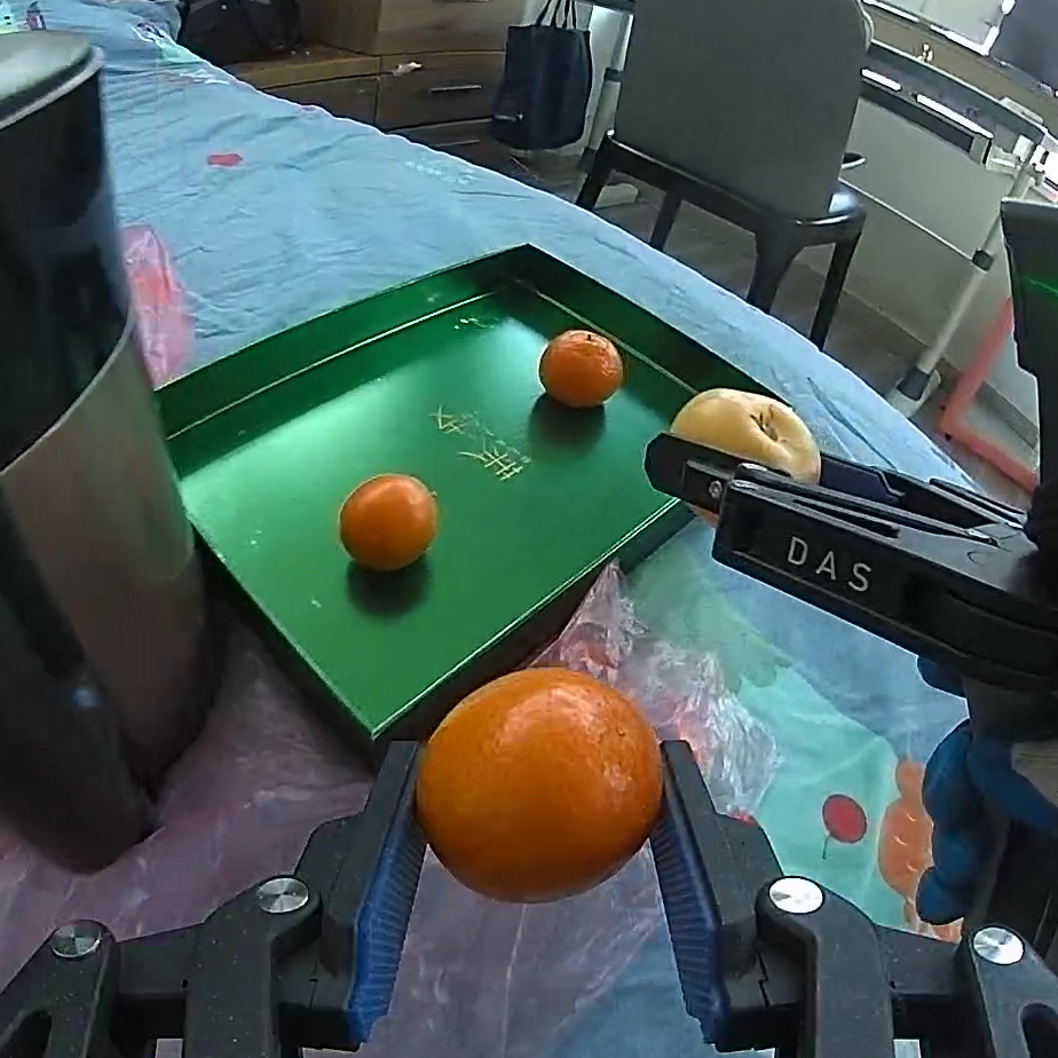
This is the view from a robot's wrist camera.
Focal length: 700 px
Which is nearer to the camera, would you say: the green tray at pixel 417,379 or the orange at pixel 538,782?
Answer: orange
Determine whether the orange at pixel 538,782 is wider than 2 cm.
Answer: Yep
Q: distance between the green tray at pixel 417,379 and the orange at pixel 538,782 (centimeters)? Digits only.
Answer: 33.2
